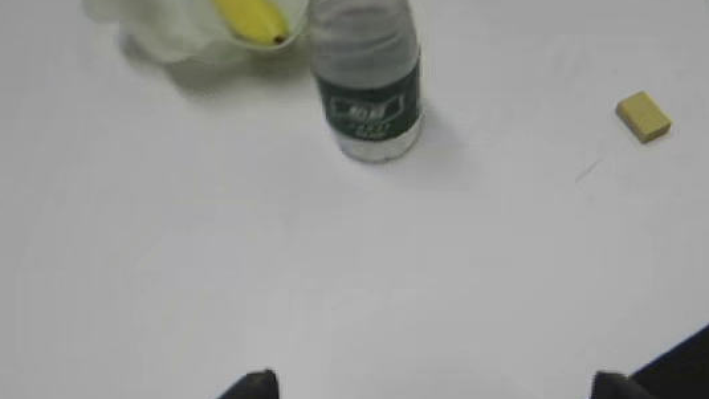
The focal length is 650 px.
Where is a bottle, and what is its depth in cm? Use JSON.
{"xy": [365, 43], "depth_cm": 34.2}
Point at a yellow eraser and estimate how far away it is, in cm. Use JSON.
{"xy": [638, 109], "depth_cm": 44.1}
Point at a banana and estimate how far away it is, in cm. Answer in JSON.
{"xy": [244, 5], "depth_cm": 44.3}
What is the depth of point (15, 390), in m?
0.37
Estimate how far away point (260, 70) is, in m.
0.48
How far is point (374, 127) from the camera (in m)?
0.40
